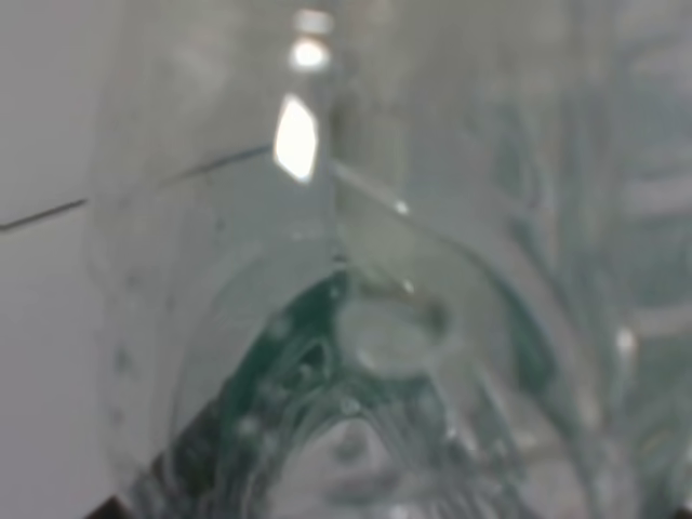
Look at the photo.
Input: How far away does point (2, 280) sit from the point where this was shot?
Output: 26.0 centimeters
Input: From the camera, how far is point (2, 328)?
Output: 26.1 centimeters
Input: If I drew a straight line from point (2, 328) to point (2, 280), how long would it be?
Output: 1.9 centimeters
